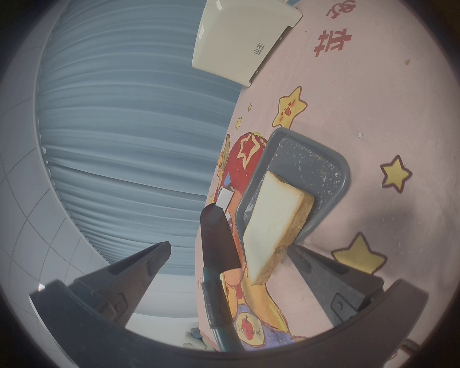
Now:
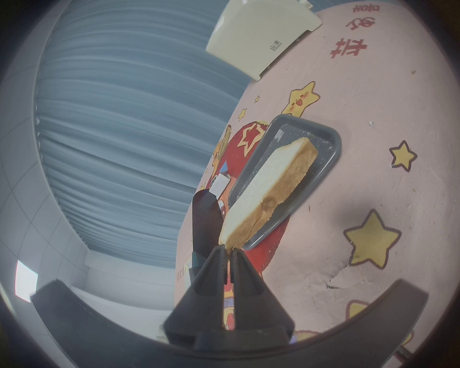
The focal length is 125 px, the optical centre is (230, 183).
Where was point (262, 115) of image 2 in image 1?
[255, 125]
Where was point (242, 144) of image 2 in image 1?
[241, 156]
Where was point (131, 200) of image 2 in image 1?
[147, 214]
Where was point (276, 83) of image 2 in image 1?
[264, 89]
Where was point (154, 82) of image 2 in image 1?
[151, 100]
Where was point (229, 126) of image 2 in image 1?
[228, 135]
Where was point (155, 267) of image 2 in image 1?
[177, 276]
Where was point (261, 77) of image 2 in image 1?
[251, 83]
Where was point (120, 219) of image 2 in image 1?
[138, 233]
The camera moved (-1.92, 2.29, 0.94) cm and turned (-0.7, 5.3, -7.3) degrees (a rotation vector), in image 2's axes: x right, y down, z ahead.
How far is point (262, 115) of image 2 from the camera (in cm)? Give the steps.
Match in image 1: (255, 125)
Lens distortion: too large to triangulate
Estimated depth ≈ 20.9 cm
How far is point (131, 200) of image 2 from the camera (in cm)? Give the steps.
Match in image 1: (147, 214)
Lens distortion: too large to triangulate
Estimated depth ≈ 113.9 cm
